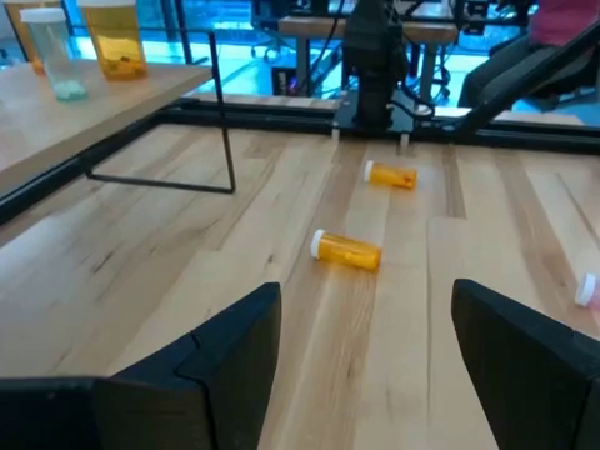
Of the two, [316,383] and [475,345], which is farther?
[316,383]

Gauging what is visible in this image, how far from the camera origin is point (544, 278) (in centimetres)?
35.0

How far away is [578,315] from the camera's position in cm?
31.1

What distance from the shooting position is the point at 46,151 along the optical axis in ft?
0.812

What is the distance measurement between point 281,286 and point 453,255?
0.168m

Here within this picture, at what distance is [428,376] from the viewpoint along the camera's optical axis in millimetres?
272

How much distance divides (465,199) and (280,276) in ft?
0.826

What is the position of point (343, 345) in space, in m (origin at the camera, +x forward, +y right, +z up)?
(0.298, 0.032, -0.090)

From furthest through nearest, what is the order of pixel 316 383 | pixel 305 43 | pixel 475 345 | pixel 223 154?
pixel 305 43 → pixel 223 154 → pixel 316 383 → pixel 475 345

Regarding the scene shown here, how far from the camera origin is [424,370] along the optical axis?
0.277 m

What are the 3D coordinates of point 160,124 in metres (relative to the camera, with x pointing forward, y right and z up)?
(0.709, -0.237, 0.172)

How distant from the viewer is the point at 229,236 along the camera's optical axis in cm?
42.2

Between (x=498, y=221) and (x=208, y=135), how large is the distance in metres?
0.454

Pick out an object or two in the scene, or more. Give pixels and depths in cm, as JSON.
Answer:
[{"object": "orange bottle", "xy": [113, 35], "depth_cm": 36.0}, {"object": "wooden tabletop", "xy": [150, 270], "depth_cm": 38.1}, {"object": "teal bottle", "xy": [50, 50], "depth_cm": 31.2}, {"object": "shelf", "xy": [63, 131], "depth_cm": 27.0}]

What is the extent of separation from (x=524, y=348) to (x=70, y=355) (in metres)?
0.318

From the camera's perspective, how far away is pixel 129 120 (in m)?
0.313

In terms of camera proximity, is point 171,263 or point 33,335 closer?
point 33,335

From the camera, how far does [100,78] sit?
385 mm
